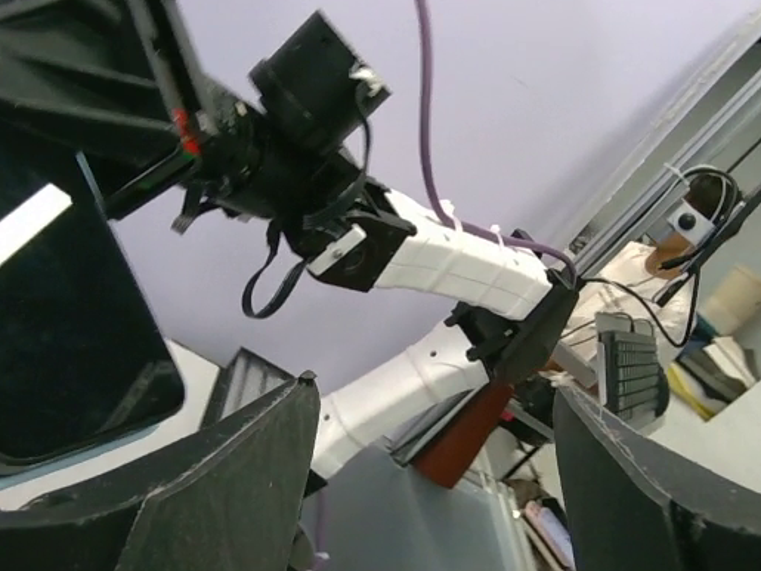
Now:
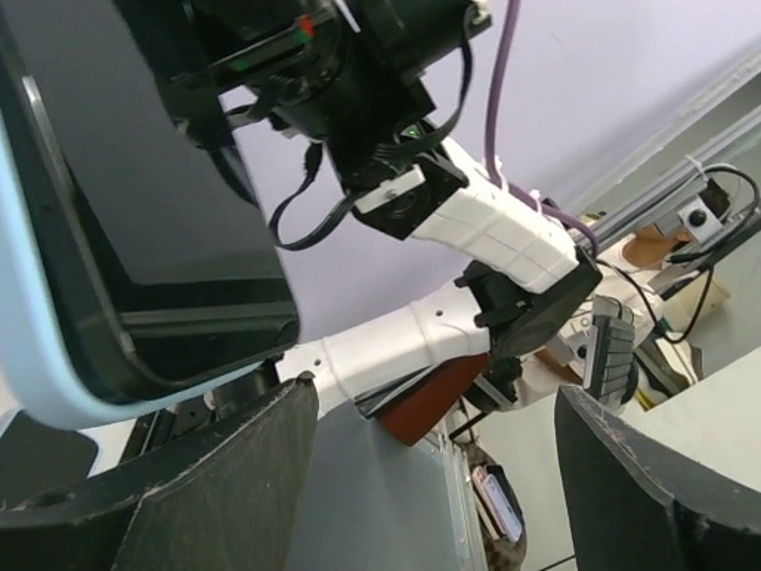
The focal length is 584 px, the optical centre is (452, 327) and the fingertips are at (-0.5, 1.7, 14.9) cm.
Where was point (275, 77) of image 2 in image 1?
[195, 181]
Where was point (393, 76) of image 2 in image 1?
[315, 154]
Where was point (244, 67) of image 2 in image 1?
[150, 185]
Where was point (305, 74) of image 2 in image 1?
[225, 173]
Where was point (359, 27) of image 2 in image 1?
[276, 120]
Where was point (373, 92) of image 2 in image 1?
[305, 169]
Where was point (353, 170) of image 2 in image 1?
[299, 240]
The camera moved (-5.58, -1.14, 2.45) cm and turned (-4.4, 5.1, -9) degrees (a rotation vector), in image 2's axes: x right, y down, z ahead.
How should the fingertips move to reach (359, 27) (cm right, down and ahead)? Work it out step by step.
In image 1: (276, 120)
Lens distortion: small
With the camera's turn undone = (276, 120) rotated by (4.4, -5.1, 9) degrees = (252, 30)
Parallax in x = 252 − 359 = -107 px
Pixels from centre = 252 − 452 = -200 px
Depth = (focal length × move right − pixels from centre × move ahead) / parallax = (584 × (-5.58) − (-200) × 2.45) / (-107) = (-3258.72 − (-490)) / (-107) = -2768.72 / (-107) = 25.9 cm
Right of the camera ≈ -4.1 cm
Down from the camera ≈ -13.5 cm
Offset = (right, down, depth) − fingertips = (-4.1, -13.5, 25.9) − (-0.5, 1.7, 14.9) = (-3.6, -15.2, 11.0) cm
If I closed now, would that point be between the fingertips? no
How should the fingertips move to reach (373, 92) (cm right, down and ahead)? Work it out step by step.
In image 1: (305, 169)
Lens distortion: small
With the camera's turn undone = (305, 169) rotated by (4.4, -5.1, 9) degrees = (276, 89)
Parallax in x = 276 − 373 = -97 px
Pixels from centre = 276 − 452 = -176 px
Depth = (focal length × move right − pixels from centre × move ahead) / parallax = (584 × (-5.58) − (-176) × 2.45) / (-97) = (-3258.72 − (-431.2)) / (-97) = -2827.52 / (-97) = 29.1 cm
Right of the camera = (x − centre x) × depth / focal length = (373 − 452) × 29.1 / 584 = -3.9 cm
Down from the camera = (y − centre y) × depth / focal length = (92 − 327) × 29.1 / 584 = -11.7 cm
Offset = (right, down, depth) − fingertips = (-3.9, -11.7, 29.1) − (-0.5, 1.7, 14.9) = (-3.4, -13.4, 14.2) cm
If I closed now, would that point be between the fingertips? no
